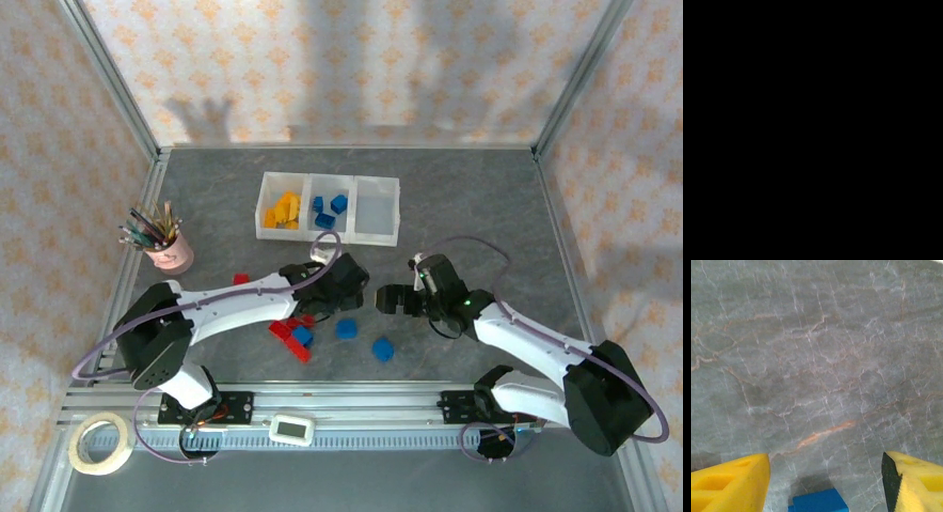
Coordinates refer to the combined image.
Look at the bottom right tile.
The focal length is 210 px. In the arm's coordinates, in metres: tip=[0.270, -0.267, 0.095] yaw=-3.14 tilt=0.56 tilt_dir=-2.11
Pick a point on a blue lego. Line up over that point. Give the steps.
Blue lego: at (816, 503)
Going straight down, the gripper lands at: (795, 430)
Gap right in the picture ≈ 0.013 m
Gap up in the picture ≈ -0.055 m
Picture right, in the arm's axes = (cos(yaw), sin(yaw)) = (cos(-3.14), sin(-3.14)) = (-1.000, -0.002)
Picture up, in the arm's axes = (-sin(yaw), cos(yaw)) = (0.002, -1.000)
Move = gap right × picture right + gap up × picture up = 0.013 × (-1.000, -0.002) + (-0.055) × (0.002, -1.000) = (-0.013, 0.055) m
Target = tip + move = (0.270, -0.267) + (-0.013, 0.055) = (0.257, -0.212) m
Distance to move = √((-0.013)² + 0.055²) = 0.057 m
Lined up already (within 0.02 m)? 0.057 ≥ 0.02, so no
